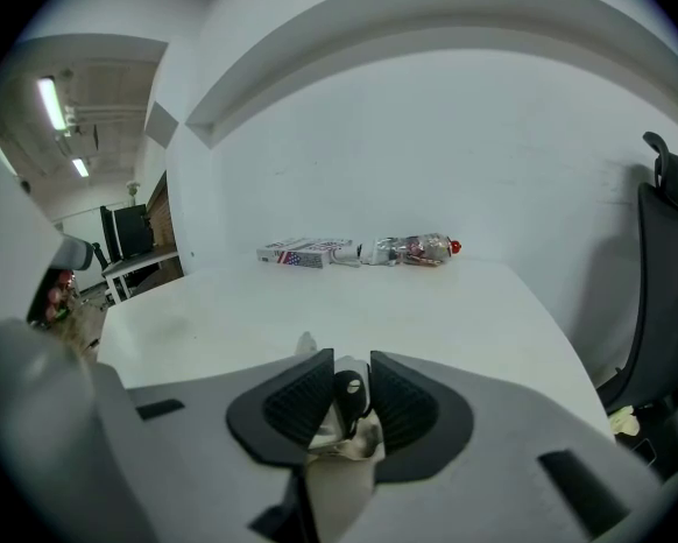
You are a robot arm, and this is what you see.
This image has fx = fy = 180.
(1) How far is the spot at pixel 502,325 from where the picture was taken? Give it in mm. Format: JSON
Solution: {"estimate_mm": 164}
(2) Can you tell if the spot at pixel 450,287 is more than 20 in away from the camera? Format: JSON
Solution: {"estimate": false}
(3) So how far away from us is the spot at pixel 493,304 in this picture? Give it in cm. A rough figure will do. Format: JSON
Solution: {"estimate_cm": 21}
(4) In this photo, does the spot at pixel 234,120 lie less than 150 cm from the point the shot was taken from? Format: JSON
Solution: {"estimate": true}
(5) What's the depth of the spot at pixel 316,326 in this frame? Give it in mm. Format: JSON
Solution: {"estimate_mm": 219}
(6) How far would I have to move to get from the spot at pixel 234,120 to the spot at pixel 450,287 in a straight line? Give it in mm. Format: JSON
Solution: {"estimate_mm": 1083}
